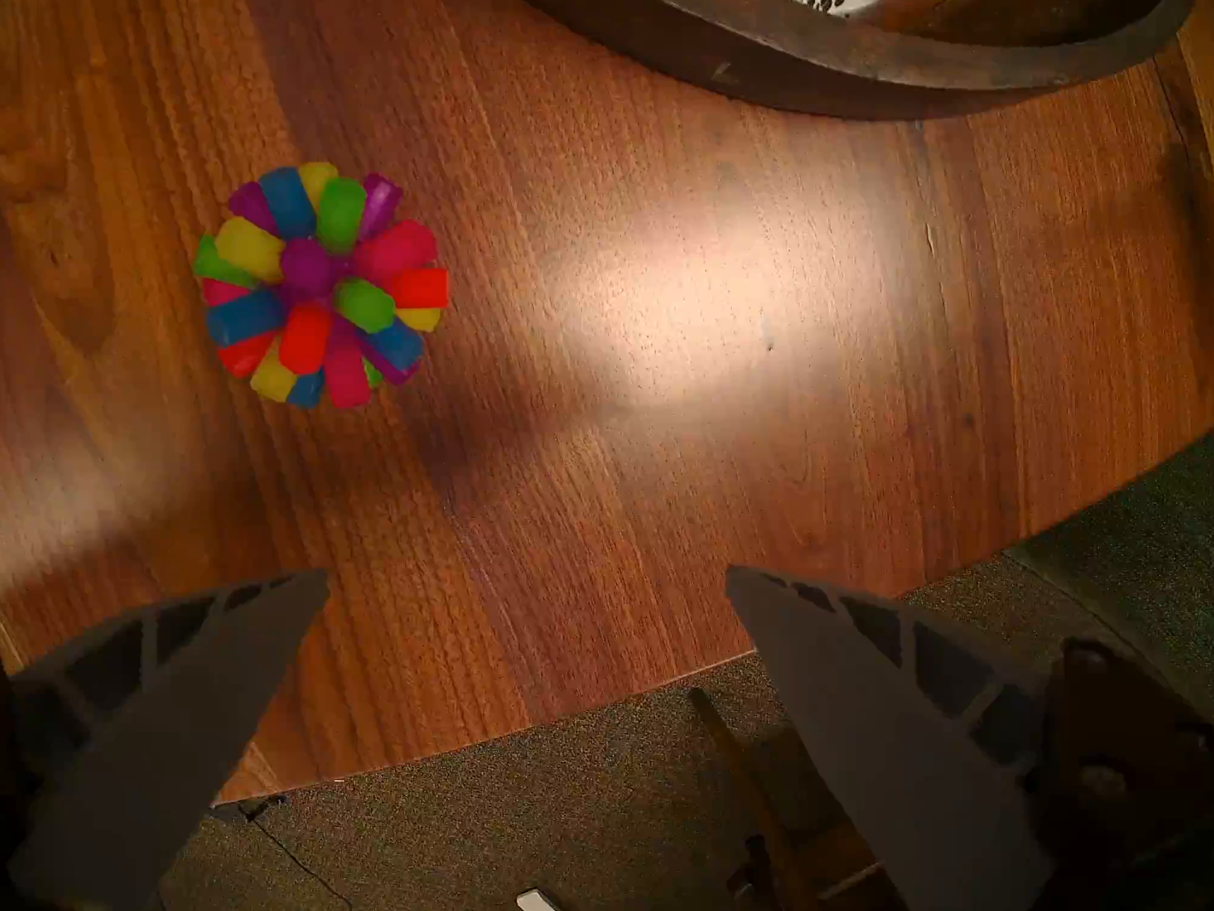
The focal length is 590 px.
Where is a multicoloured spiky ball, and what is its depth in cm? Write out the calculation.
Pixel: (325, 292)
Opposite edges: (279, 168), (365, 401)
Span in pixels = √((365 − 279)² + (401 − 168)²) = 248 px
Physical span ≈ 6.8 cm
Depth = focal length × physical span / span in pixels = 590 × 6.8 / 248 = 16.2 cm
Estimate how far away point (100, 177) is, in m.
0.20
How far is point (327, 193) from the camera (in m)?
0.15
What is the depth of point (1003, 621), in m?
1.12
